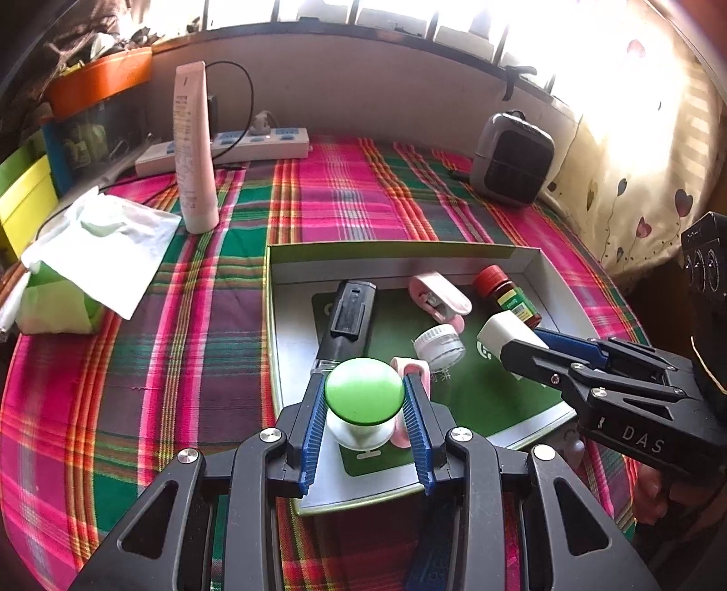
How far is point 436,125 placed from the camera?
1.442 feet

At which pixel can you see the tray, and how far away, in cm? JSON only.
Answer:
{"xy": [399, 255], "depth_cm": 19.4}

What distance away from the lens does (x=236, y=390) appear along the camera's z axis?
0.139 m

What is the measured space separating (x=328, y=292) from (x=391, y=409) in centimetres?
10.6

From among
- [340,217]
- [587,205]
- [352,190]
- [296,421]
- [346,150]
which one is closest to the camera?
[296,421]

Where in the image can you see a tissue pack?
[91, 255]

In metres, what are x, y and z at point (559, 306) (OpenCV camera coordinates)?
(0.180, -0.003, 0.211)

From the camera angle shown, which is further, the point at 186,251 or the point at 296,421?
the point at 186,251

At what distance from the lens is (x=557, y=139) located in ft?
1.376

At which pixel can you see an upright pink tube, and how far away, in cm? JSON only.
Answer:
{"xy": [196, 150], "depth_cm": 15.4}

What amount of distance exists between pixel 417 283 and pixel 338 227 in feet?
0.316

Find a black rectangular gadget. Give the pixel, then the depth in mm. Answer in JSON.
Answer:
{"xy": [350, 314], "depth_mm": 156}

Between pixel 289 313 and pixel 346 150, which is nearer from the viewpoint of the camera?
pixel 289 313

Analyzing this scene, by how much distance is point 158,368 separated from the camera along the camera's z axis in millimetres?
134

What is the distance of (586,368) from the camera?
0.325ft

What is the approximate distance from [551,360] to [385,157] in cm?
37.6

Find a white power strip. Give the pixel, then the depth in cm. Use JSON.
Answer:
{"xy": [241, 146], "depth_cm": 29.5}

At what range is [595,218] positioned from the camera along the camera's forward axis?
416 millimetres

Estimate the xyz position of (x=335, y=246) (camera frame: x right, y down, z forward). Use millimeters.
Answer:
(-17, -40, 176)

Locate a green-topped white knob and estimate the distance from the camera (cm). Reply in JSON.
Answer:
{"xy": [364, 403], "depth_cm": 10.5}

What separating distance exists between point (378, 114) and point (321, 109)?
10.3cm

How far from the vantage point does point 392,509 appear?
114mm

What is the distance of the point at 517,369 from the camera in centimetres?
13.6
